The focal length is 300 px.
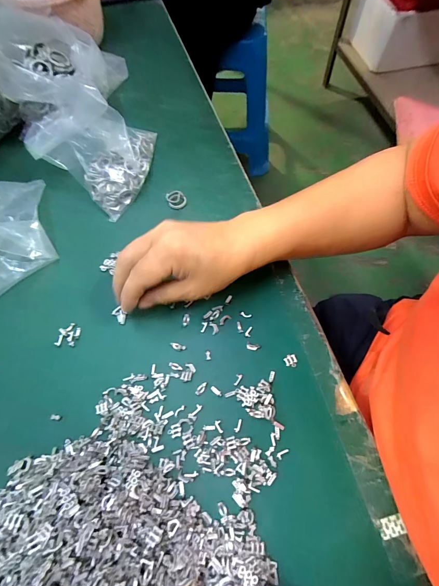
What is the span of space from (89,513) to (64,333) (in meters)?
0.156

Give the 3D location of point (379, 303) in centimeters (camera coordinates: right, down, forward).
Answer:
(22.7, 1.6, 42.7)

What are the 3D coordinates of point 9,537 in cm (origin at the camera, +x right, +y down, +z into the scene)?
(-14.8, 17.3, 21.3)

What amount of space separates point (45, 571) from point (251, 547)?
140 mm

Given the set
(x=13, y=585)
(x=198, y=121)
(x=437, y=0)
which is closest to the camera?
(x=13, y=585)

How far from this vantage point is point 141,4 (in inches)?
22.16

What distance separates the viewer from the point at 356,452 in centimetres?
24.5

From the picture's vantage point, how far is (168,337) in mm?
292

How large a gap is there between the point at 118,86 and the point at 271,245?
38.0cm

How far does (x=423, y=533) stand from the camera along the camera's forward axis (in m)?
0.182

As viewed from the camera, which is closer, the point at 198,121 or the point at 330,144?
the point at 198,121

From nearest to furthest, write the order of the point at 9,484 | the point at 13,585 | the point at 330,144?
the point at 13,585
the point at 9,484
the point at 330,144

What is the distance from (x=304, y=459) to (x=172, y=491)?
10.8 centimetres

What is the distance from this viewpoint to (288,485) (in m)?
0.235

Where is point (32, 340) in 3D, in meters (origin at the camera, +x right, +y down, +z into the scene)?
(-0.181, 0.047, 0.297)

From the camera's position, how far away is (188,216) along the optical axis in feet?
1.177

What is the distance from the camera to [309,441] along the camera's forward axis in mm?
249

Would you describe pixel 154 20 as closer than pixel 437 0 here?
Yes

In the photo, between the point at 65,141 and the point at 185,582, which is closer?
the point at 185,582

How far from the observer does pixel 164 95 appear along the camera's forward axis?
44.6cm

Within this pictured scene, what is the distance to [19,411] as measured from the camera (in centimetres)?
27.1

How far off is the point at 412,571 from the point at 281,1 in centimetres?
237.7

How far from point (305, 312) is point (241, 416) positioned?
4.58 inches
